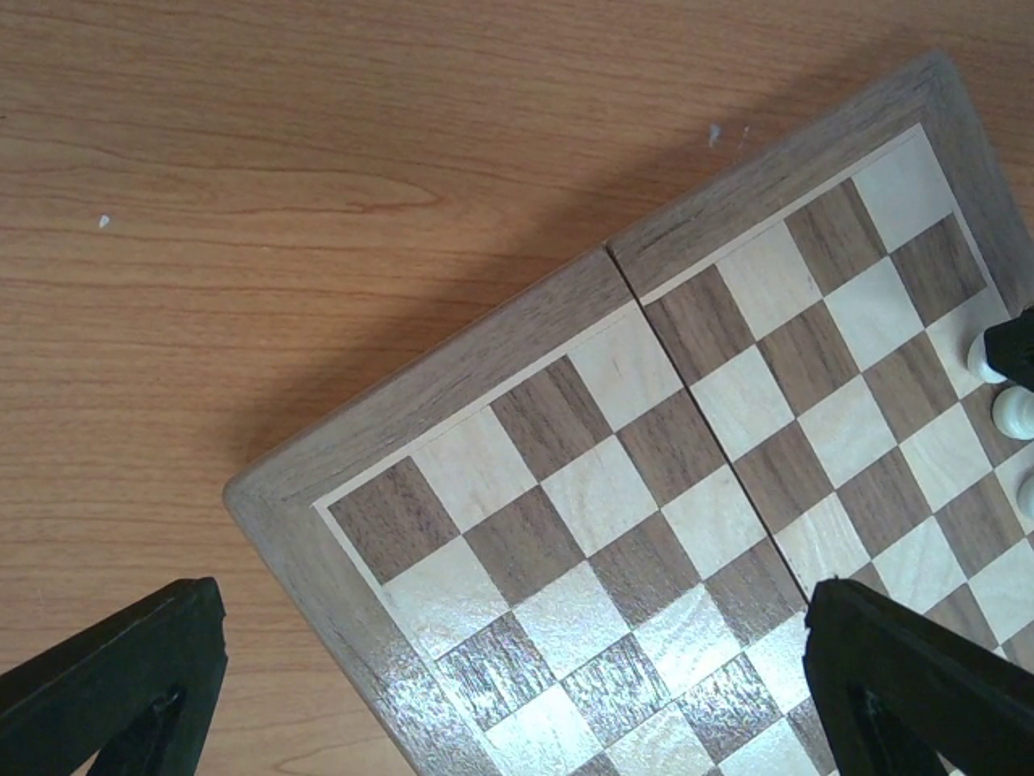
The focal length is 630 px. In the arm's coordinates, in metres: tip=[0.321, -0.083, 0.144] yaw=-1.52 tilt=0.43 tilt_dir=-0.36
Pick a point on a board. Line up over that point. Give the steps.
Board: pixel (558, 542)
Where the gripper would land: (454, 484)
Error right in the image ≈ 0.034 m
Error up in the image ≈ -0.020 m
Image right, in the arm's axes = (cos(yaw), sin(yaw)) = (cos(-1.52), sin(-1.52)) = (0.051, -0.999)
Image up, in the arm's axes = (-sin(yaw), cos(yaw)) = (0.999, 0.051)
Move = error right · image right + error up · image up = 0.034 · (0.051, -0.999) + (-0.020) · (0.999, 0.051) = (-0.018, -0.035) m
Goal = tip + move = (0.321, -0.083) + (-0.018, -0.035) = (0.303, -0.118) m
Length of the move = √((-0.018)² + (-0.035)²) = 0.039 m
Lined up already (within 0.02 m)? 0.039 ≥ 0.02, so no
